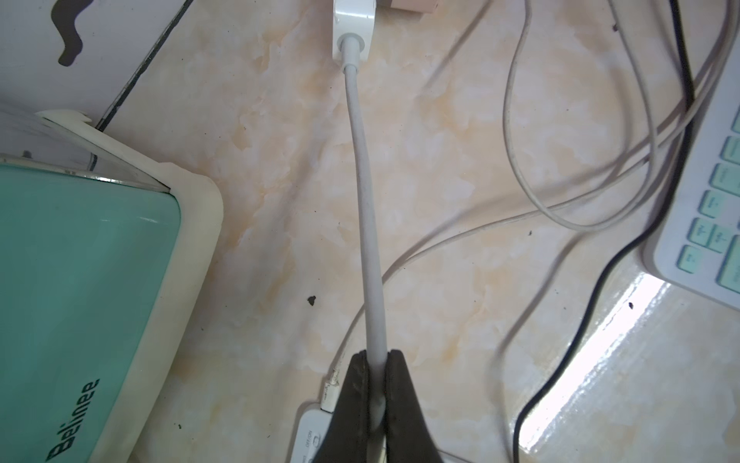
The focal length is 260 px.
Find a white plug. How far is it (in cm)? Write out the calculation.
Position in the image: (353, 21)
Edge pixels: (333, 31), (372, 31)
Size in pixels = 372 - 333 = 39 px
True size: about 2.4 cm
Distance from the camera = focal length * true size / size in pixels = 260 * 2.4 / 39 = 16.0 cm
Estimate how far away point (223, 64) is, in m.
0.215
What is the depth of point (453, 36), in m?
0.188
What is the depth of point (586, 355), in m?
0.160
